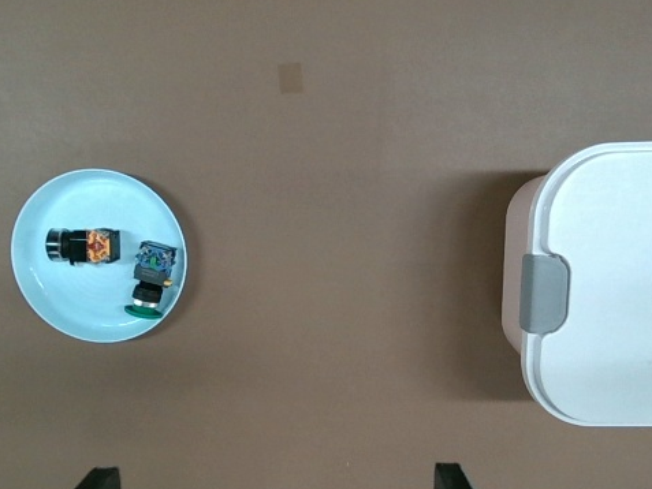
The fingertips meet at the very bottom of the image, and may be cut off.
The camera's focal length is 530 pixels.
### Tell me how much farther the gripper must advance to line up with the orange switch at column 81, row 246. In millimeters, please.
383 millimeters

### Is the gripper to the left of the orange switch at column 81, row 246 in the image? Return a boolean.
false

